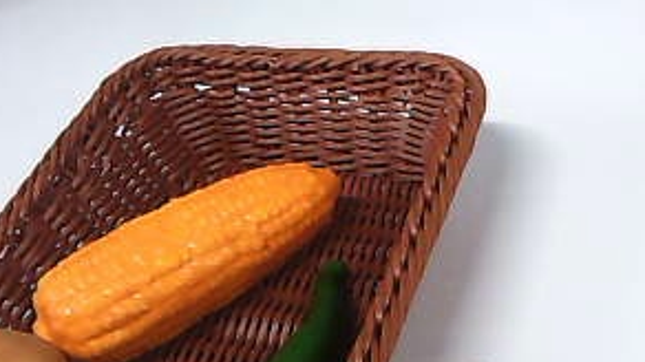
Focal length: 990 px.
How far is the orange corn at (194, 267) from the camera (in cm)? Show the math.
Real size: about 4.8 cm
Edge pixels: (159, 208), (217, 307)
Apparent size = sqrt((217 - 159)^2 + (307 - 208)^2) = 115 px
Depth = focal length * real size / apparent size = 990 * 4.8 / 115 = 41.3 cm
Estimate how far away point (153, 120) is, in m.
0.491
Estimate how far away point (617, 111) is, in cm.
50.9
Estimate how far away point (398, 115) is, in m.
0.464
